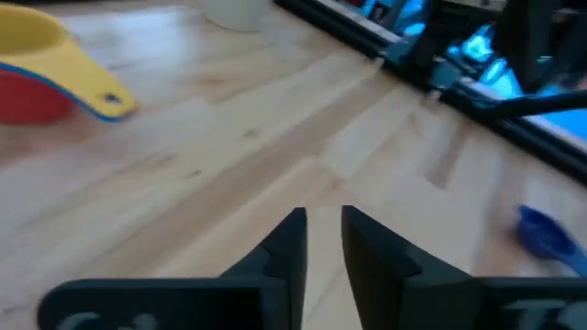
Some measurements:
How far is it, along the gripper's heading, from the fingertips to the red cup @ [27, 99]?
12.7 cm
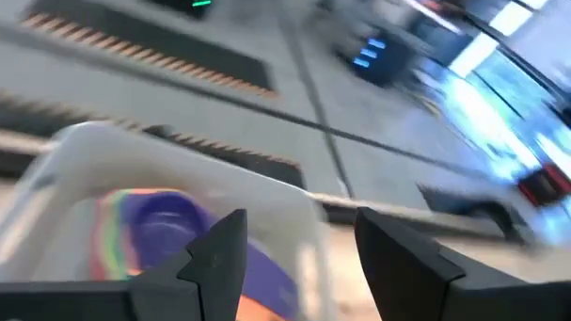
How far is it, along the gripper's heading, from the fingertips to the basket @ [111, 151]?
13.1 cm
